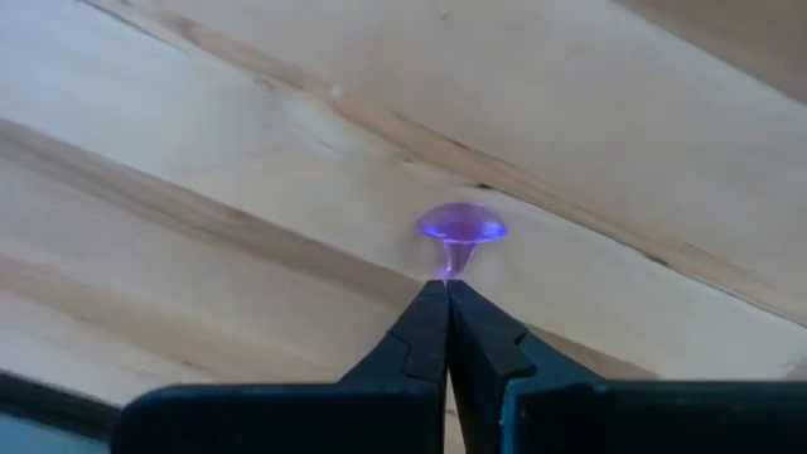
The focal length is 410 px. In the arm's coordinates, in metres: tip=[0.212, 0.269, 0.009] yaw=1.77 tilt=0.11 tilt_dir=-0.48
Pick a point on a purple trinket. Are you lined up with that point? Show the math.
Purple trinket: pixel (460, 232)
Spot straight below the gripper: (449, 265)
Gap right in the picture ≈ 0.002 m
Gap up in the picture ≈ 0.011 m
Picture right, in the arm's axes = (cos(yaw), sin(yaw)) = (cos(1.77), sin(1.77)) = (-0.198, 0.980)
Picture up, in the arm's axes = (-sin(yaw), cos(yaw)) = (-0.980, -0.198)
Move = gap right × picture right + gap up × picture up = 0.002 × (-0.198, 0.980) + 0.011 × (-0.980, -0.198) = (-0.011, 0.000) m
Goal = tip + move = (0.212, 0.269) + (-0.011, 0.000) = (0.201, 0.269) m
Length of the move = √((-0.011)² + 0.000²) = 0.011 m
Lined up (within 0.02 m)? 0.011 < 0.02, so yes
